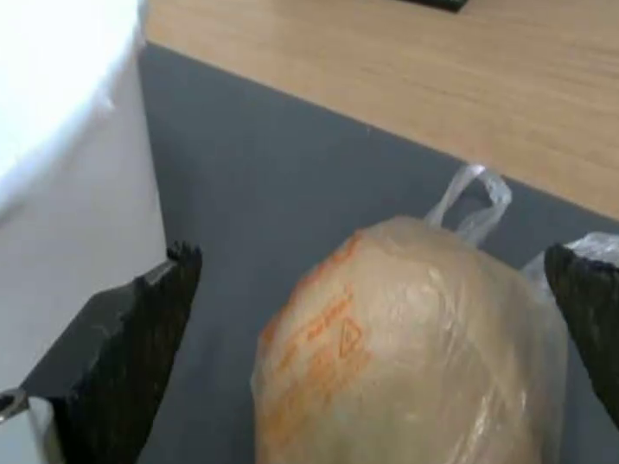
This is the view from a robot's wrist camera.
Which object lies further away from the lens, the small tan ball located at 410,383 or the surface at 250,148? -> the surface at 250,148
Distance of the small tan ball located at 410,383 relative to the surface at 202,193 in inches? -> 6.3 in
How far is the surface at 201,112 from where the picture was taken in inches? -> 10.9 in
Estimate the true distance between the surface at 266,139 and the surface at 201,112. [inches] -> 2.1 in
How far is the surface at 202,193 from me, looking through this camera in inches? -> 9.0 in
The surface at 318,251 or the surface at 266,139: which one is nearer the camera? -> the surface at 318,251
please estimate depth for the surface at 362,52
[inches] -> 12.0 in
